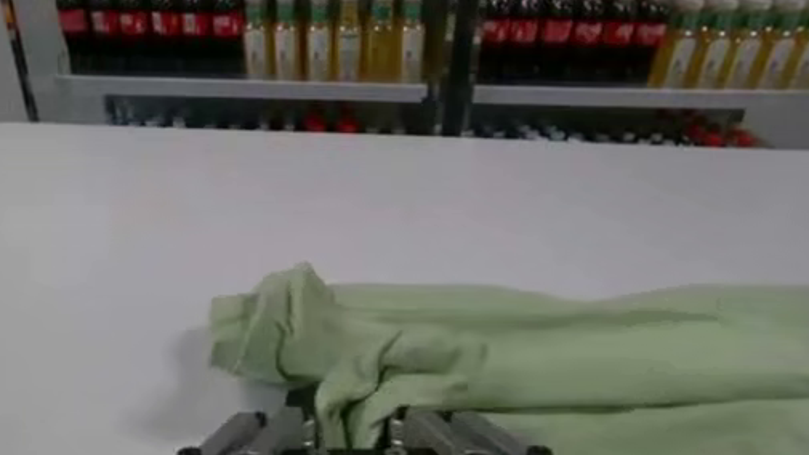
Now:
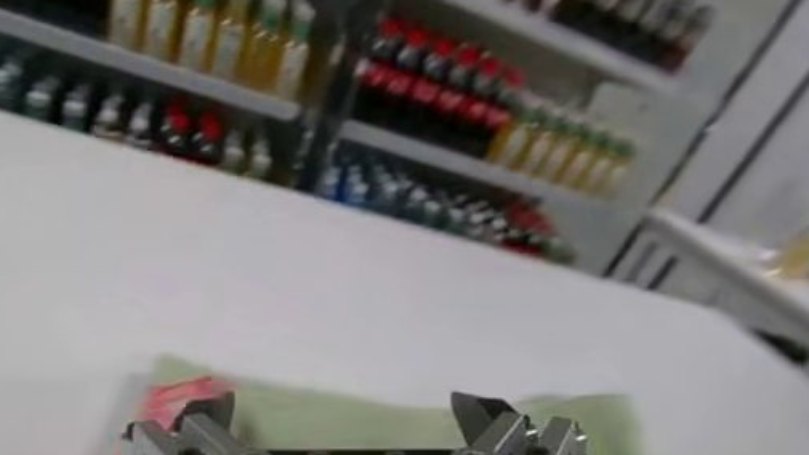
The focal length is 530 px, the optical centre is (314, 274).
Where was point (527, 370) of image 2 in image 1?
[683, 242]
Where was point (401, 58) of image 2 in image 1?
[524, 4]
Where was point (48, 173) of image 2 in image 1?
[200, 161]
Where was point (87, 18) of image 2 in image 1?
[228, 63]
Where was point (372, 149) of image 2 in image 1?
[511, 108]
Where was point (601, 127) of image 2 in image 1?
[801, 4]
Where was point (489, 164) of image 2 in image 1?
[654, 88]
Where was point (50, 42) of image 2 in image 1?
[202, 92]
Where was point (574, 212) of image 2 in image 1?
[790, 117]
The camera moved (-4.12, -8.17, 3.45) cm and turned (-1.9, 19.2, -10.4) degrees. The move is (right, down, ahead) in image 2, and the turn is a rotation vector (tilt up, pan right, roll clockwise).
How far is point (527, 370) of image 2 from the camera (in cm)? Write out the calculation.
Same point in image 1: (683, 242)
Lens distortion: small
Corrected for the turn = (683, 242) rotated by (1.9, -19.2, 10.4) degrees = (465, 273)
Parallax in y = 273 - 370 = -97 px
Pixels from centre = 273 - 274 = -1 px
Depth = (focal length * move down - pixels from centre * move ahead) / parallax = (530 * (-8.17) - (-1) * 3.45) / (-97) = (-4330.1 - (-3.45)) / (-97) = -4326.65 / (-97) = 44.6 cm
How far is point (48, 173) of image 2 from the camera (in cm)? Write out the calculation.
Same point in image 1: (200, 161)
Lens distortion: small
Corrected for the turn = (200, 161) rotated by (1.9, -19.2, 10.4) degrees = (20, 86)
Parallax in y = 86 - 173 = -87 px
Pixels from centre = 86 - 274 = -188 px
Depth = (focal length * move down - pixels from centre * move ahead) / parallax = (530 * (-8.17) - (-188) * 3.45) / (-87) = (-4330.1 - (-648.6)) / (-87) = -3681.5 / (-87) = 42.3 cm
